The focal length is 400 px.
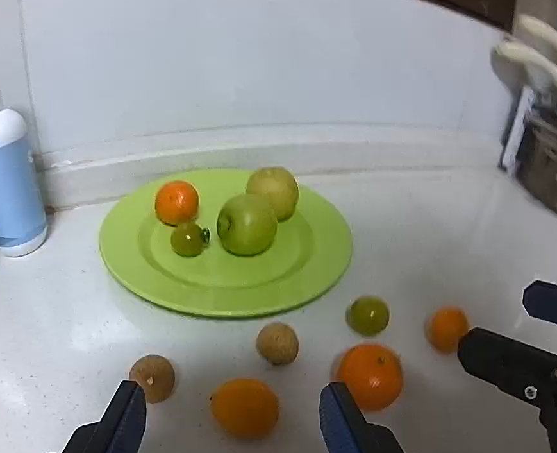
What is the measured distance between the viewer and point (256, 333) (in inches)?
10.49

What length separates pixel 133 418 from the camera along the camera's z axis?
3.63 inches

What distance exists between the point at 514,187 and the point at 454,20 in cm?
29.6

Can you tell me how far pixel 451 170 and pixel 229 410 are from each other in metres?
0.543

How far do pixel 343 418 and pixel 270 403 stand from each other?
11.4cm

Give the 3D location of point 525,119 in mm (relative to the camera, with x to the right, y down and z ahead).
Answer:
(432, -201, 572)

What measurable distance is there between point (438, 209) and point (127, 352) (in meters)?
0.395

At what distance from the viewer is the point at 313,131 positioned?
480mm

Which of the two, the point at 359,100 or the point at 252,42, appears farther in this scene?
the point at 359,100

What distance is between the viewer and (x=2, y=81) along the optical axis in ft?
0.972

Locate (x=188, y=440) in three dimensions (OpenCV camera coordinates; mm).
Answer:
(-48, 118, 191)

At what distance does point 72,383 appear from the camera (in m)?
0.209

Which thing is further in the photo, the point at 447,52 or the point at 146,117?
the point at 447,52

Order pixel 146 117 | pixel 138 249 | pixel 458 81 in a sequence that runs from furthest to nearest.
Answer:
pixel 458 81, pixel 146 117, pixel 138 249

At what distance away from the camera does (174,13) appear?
0.342m

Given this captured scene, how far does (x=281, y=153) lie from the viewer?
46.5 cm

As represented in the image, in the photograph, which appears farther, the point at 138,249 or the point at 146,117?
the point at 146,117

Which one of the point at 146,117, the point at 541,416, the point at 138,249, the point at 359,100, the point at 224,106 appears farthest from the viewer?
the point at 359,100

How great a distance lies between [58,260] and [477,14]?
2.376 ft

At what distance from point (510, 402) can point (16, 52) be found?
20.25 inches

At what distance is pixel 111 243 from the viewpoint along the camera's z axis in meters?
0.306

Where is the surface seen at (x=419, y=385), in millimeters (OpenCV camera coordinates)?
(100, 104, 242)

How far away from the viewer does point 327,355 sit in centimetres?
25.7
